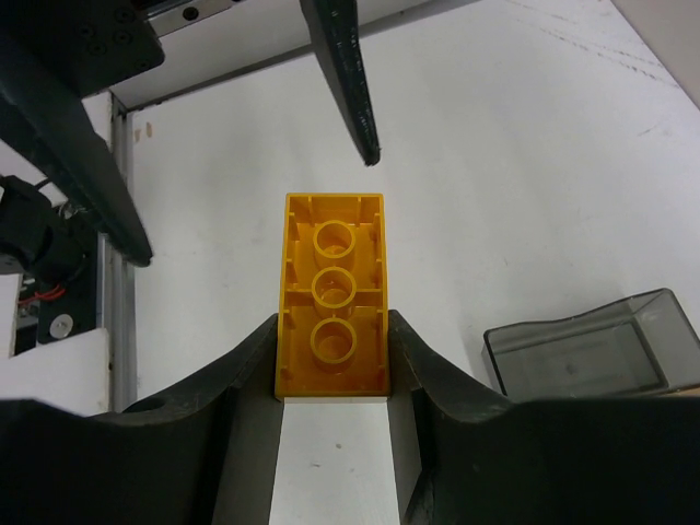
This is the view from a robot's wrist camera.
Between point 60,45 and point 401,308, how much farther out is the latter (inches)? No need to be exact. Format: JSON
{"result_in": 12}
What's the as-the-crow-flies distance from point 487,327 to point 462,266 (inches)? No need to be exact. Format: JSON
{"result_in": 3}
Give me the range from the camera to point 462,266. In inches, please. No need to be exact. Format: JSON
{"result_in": 18}
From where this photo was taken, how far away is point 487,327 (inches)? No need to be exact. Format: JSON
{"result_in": 17}
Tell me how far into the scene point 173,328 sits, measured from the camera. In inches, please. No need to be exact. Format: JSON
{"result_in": 19}
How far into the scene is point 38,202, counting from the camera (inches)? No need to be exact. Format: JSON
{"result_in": 18}
